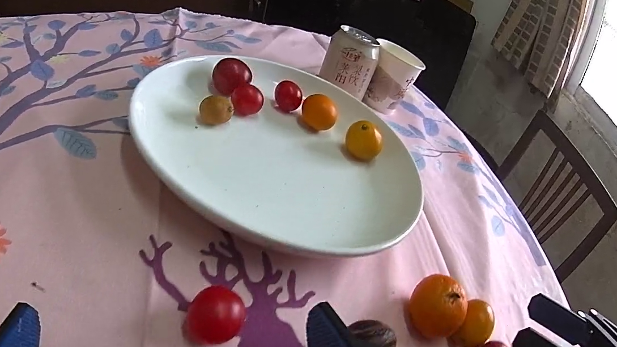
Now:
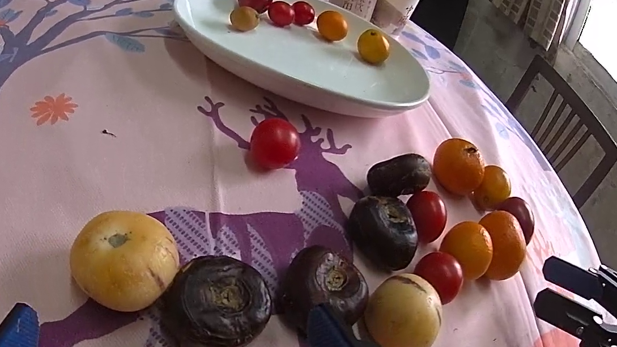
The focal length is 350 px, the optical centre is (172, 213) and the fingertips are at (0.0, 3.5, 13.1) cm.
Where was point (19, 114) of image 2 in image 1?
out of view
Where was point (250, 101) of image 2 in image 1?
[203, 236]
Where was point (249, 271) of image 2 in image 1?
out of view
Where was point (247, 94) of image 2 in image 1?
[202, 227]
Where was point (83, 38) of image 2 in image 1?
[31, 136]
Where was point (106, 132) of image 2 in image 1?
[35, 286]
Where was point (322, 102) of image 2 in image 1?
[284, 251]
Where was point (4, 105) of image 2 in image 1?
out of view
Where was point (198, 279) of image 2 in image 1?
out of view
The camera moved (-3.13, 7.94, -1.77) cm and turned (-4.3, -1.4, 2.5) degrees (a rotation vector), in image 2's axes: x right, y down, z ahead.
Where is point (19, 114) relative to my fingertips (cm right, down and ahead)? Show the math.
Same point in image 1: out of view, so can't triangulate
Estimated depth ~ 21.6 cm
Right of the camera ~ -10.5 cm
Down from the camera ~ -6.7 cm
From the fingertips = (right, down, depth) - fingertips = (-10.5, -6.7, 21.6) - (0.0, 3.5, 13.1) = (-10.5, -10.2, 8.5) cm
If I closed now, would that point be between the fingertips? no
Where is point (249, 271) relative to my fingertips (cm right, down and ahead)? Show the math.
Same point in image 1: out of view, so can't triangulate
Estimated depth ~ 14.0 cm
Right of the camera = (x - centre x) * depth / focal length = (249 - 172) * 14.0 / 350 = 3.1 cm
Down from the camera = (y - centre y) * depth / focal length = (271 - 213) * 14.0 / 350 = 2.3 cm
From the fingertips = (right, down, depth) - fingertips = (3.1, 2.3, 14.0) - (0.0, 3.5, 13.1) = (3.1, -1.2, 0.9) cm
If I closed now, would that point be between the fingertips? maybe
